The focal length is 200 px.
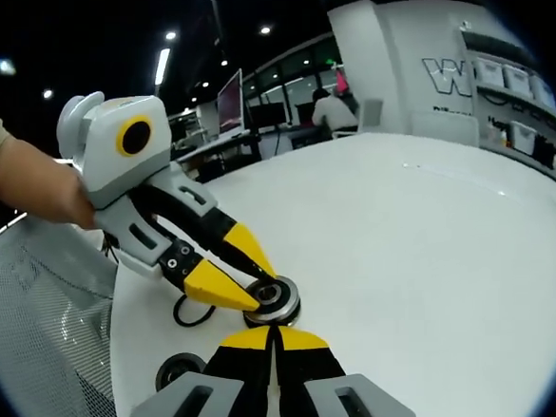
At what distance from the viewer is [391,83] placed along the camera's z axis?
1.565m

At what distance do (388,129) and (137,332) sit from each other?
2.357m

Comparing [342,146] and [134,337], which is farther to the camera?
[342,146]

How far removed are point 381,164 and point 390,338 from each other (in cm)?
40.3

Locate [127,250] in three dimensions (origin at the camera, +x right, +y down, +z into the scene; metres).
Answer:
(-0.093, 0.024, 0.097)

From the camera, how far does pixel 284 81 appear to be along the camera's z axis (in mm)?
3574

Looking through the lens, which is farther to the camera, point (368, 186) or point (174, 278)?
point (368, 186)

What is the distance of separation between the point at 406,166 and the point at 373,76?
6.697ft

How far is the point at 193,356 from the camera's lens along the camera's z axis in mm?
90

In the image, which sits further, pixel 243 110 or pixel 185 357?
pixel 243 110

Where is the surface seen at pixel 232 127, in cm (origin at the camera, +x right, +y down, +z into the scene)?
(-17.4, -31.6, 72.3)

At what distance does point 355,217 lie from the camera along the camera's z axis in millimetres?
231

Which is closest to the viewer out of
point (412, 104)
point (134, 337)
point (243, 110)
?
point (134, 337)

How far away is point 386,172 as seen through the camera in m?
0.359

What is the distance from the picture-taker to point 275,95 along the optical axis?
3.893m

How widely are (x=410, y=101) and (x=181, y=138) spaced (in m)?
3.592

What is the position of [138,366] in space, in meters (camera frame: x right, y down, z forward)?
(-0.112, 0.122, 0.092)

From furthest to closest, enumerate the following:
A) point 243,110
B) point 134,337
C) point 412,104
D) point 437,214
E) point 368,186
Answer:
point 412,104, point 243,110, point 368,186, point 437,214, point 134,337

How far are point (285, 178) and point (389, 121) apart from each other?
1.995m

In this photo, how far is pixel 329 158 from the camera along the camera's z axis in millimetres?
536

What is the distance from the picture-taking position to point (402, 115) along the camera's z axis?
166.7cm

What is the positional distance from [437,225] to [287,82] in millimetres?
4278

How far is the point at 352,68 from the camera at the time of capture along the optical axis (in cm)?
181.8
